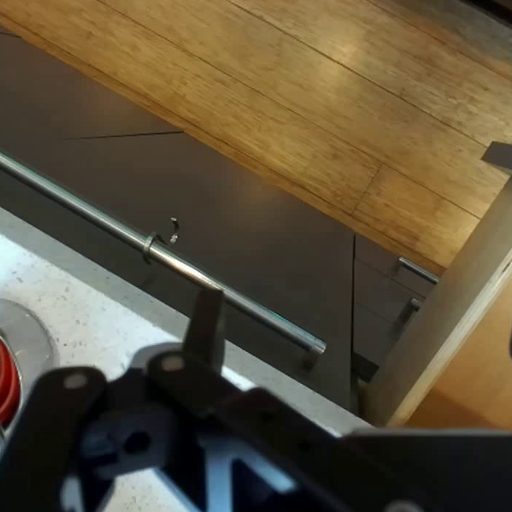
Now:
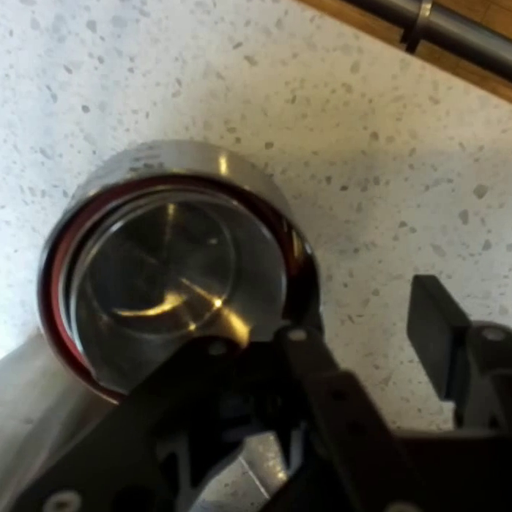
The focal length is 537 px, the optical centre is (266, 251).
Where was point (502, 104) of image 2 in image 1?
[133, 314]
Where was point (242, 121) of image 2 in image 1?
[16, 304]
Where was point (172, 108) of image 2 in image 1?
out of view
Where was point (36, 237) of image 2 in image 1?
out of view
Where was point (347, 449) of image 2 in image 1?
on the gripper
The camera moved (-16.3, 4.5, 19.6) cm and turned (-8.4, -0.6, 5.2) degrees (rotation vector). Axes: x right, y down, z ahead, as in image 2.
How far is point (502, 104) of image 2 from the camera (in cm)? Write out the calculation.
In image 1: (133, 314)
Lens distortion: small
With the camera's turn undone = (133, 314) rotated by (8.4, 0.6, -5.2) degrees = (143, 246)
Shift in x = 143 - 502 = -359 px
Pixels from centre = 143 - 266 = -123 px
Depth = (focal length * move right - pixels from centre * move ahead) / shift = (537 * (-16.3) - (-123) * 19.6) / (-359) = (-8753.1 - (-2410.8)) / (-359) = -6342.3 / (-359) = 17.7 cm
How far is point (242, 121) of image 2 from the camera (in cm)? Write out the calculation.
In image 1: (16, 304)
Lens distortion: small
With the camera's turn undone = (16, 304) rotated by (8.4, 0.6, -5.2) degrees = (27, 247)
Shift in x = 27 - 242 = -215 px
Pixels from centre = 27 - 266 = -239 px
Depth = (focal length * move right - pixels from centre * move ahead) / shift = (537 * (-16.3) - (-239) * 19.6) / (-215) = (-8753.1 - (-4684.4)) / (-215) = -4068.7 / (-215) = 18.9 cm
